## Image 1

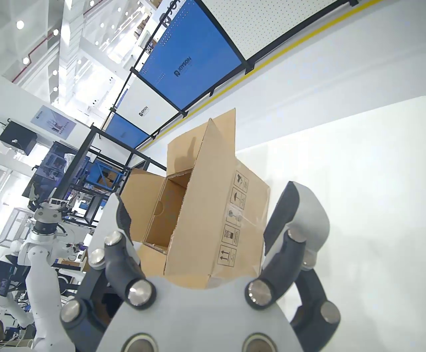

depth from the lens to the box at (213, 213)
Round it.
Around 27 cm.
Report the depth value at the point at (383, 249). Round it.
Around 24 cm.
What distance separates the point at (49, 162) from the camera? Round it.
Around 275 cm.
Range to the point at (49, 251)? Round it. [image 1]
Around 48 cm.
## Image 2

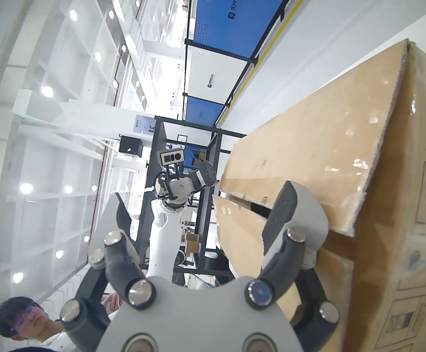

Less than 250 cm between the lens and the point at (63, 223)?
No.
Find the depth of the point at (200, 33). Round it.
Around 177 cm.
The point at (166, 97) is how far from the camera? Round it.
Around 498 cm.
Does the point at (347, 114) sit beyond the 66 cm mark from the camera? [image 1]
Yes.
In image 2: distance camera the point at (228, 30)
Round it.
Around 168 cm.
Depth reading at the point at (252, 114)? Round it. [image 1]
Around 171 cm.
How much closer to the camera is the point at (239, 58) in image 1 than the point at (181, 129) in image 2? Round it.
142 cm.
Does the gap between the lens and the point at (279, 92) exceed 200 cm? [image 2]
No.
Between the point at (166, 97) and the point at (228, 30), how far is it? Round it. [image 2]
Around 377 cm.
